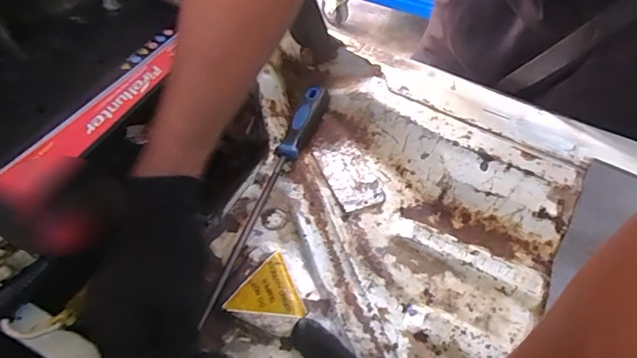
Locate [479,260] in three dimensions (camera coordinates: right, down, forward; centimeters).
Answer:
(14.9, 7.5, 41.4)

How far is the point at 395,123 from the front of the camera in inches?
18.99

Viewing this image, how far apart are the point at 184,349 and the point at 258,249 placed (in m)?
0.115

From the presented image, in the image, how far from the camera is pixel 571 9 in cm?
42.5

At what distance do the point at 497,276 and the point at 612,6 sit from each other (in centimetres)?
26.2

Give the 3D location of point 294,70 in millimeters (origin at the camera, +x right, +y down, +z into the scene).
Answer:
(-29, -134, 550)

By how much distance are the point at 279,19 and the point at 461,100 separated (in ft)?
0.830

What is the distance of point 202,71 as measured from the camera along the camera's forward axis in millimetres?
323

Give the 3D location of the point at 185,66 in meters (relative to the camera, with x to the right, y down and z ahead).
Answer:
(-0.096, -0.081, 0.323)

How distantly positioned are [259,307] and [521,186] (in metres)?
0.275

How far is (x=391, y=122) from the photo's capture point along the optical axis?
485 millimetres

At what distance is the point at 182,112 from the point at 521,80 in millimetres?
403

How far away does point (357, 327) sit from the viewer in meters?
0.363

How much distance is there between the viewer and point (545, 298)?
0.393m

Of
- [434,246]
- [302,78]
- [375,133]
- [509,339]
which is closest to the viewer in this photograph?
[509,339]

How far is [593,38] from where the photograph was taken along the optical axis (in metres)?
0.426

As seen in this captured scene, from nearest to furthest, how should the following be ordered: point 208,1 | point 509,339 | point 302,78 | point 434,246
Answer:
point 208,1 < point 509,339 < point 434,246 < point 302,78

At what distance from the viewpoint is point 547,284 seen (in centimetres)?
40.1

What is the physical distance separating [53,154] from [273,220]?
7.72 inches

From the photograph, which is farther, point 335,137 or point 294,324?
point 335,137

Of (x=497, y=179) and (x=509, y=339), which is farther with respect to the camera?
(x=497, y=179)

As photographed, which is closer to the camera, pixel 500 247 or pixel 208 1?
pixel 208 1

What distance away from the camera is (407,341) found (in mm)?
364
